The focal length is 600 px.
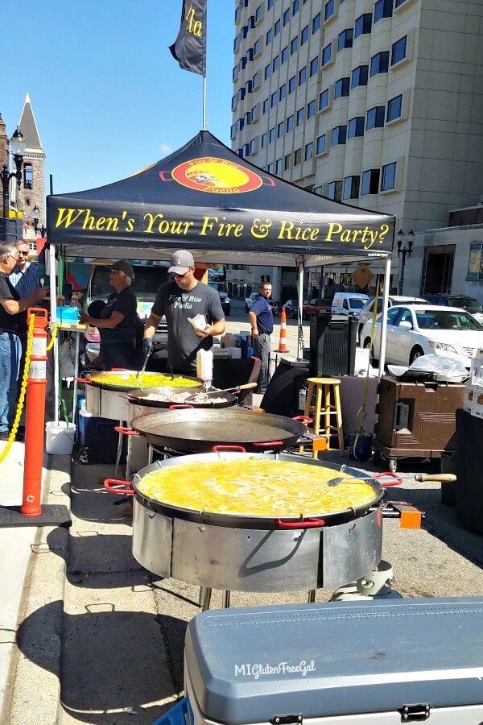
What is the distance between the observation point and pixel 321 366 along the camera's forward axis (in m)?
8.22

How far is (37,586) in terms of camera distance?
3676 mm

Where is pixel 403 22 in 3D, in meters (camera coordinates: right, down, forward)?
(10.27, -21.53, 38.16)

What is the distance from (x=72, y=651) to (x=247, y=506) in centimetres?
146

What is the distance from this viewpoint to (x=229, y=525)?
2.30 metres

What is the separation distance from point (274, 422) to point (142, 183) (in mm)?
4187

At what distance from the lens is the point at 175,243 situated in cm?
669

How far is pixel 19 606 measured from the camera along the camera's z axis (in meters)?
3.41

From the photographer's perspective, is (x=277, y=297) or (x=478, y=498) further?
(x=277, y=297)

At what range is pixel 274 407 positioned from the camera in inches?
336

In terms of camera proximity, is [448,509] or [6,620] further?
[448,509]

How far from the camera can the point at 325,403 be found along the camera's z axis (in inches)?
309

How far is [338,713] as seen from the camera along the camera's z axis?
156 cm

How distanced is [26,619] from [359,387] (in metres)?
5.55

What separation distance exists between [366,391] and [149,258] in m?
4.49

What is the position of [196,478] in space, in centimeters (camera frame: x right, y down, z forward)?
(-23, 59, 306)

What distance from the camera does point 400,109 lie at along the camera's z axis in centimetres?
3872

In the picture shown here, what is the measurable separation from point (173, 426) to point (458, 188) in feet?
130

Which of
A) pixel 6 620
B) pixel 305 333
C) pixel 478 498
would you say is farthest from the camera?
pixel 305 333

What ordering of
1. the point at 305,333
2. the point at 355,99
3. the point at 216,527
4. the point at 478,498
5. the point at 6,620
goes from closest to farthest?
the point at 216,527 → the point at 6,620 → the point at 478,498 → the point at 305,333 → the point at 355,99

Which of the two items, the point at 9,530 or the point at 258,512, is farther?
the point at 9,530

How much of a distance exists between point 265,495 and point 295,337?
21143mm

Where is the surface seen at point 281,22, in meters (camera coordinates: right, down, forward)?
(3.99, -33.98, 60.38)
